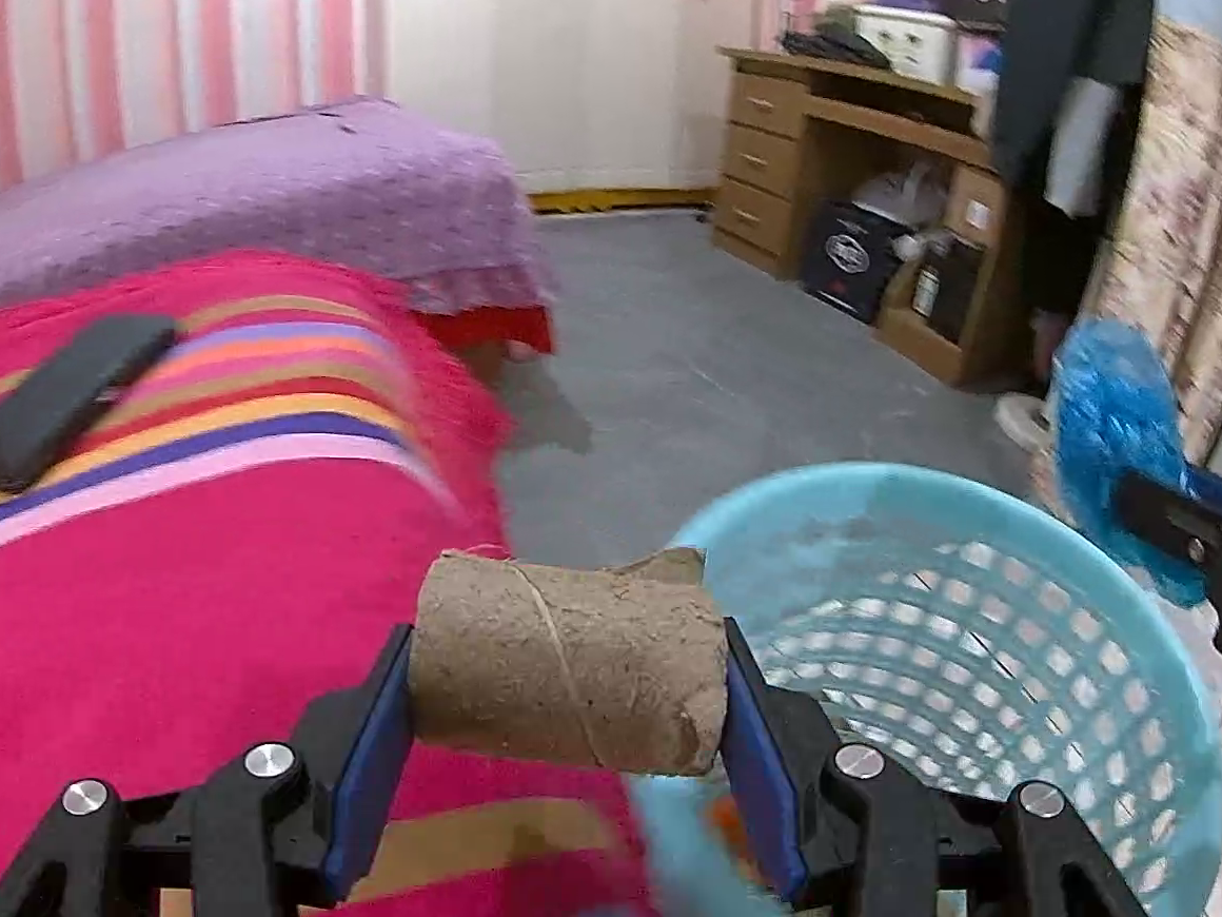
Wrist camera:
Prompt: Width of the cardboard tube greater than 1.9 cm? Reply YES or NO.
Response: YES

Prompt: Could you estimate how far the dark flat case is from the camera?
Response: around 26.7 cm

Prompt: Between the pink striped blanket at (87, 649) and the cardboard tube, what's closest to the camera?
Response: the cardboard tube

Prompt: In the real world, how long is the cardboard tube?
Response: around 5.2 cm

